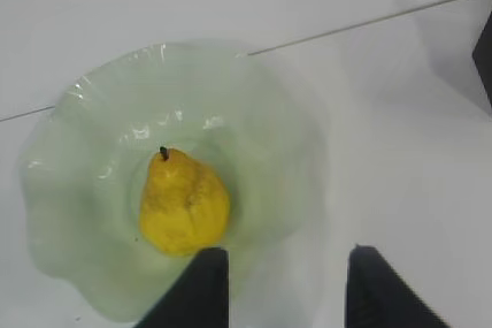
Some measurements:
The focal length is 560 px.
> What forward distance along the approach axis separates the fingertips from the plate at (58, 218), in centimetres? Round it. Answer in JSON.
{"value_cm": 27}
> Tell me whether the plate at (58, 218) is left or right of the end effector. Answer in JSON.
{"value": "left"}
